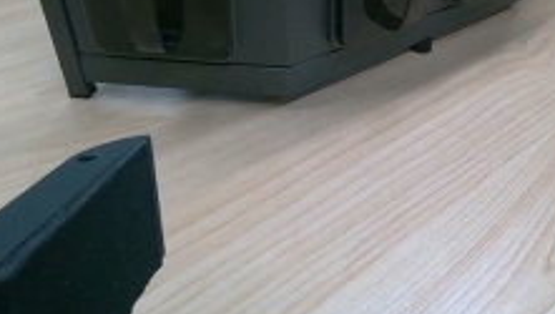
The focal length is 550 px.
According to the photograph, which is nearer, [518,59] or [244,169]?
[244,169]

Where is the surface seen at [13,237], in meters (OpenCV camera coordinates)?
(-0.030, 0.009, 0.069)

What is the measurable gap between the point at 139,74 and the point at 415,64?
0.691 feet

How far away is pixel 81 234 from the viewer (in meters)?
0.077

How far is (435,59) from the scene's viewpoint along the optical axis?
1.428 feet

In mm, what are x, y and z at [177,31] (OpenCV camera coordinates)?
(-63, -81, 358)

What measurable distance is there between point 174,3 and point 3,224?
0.296 metres

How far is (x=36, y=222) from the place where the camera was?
0.072 m

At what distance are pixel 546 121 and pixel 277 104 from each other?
0.191 m

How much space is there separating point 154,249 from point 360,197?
0.729 ft

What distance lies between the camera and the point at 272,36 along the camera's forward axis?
357 mm

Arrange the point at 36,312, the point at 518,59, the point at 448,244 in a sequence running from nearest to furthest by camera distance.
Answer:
1. the point at 36,312
2. the point at 448,244
3. the point at 518,59

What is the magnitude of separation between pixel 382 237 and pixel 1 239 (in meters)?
0.236

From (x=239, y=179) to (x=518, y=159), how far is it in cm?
17.4

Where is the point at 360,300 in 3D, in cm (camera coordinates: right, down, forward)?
(3.9, 6.6, 25.6)

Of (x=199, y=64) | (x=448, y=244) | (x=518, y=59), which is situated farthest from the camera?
(x=518, y=59)

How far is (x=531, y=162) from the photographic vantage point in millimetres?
328

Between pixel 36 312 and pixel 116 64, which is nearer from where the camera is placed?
pixel 36 312

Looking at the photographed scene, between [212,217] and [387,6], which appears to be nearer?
[212,217]

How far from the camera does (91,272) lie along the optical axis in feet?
0.260

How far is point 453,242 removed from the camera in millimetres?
281

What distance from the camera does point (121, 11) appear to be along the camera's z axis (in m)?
0.357

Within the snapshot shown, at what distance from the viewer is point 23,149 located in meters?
0.361
